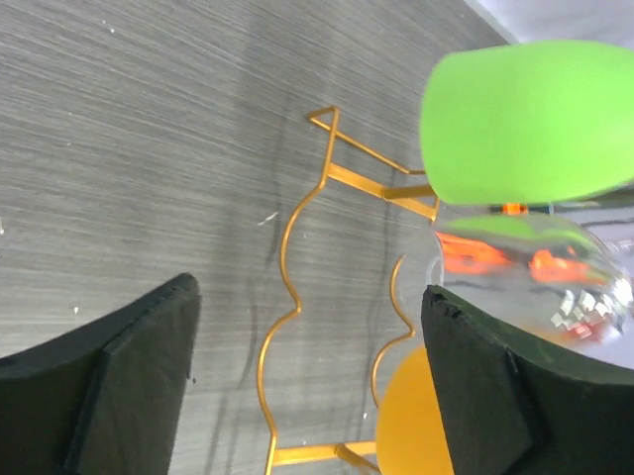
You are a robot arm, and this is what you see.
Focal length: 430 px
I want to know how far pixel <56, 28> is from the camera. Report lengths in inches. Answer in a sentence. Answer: Looking through the camera, pixel <56, 28> is about 10.5 in away.
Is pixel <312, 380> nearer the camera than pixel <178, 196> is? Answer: No
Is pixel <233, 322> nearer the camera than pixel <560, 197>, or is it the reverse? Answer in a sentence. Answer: Of the two, pixel <233, 322> and pixel <560, 197>, the one nearest the camera is pixel <560, 197>.
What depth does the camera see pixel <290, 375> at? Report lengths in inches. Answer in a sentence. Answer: Pixel <290, 375> lies at roughly 15.4 in from the camera.
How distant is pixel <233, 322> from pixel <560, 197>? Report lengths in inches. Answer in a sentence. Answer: Going straight from pixel <560, 197> to pixel <233, 322> covers 10.0 in.
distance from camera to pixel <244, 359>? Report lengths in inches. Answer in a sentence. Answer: Measured from the camera, pixel <244, 359> is 14.2 in away.
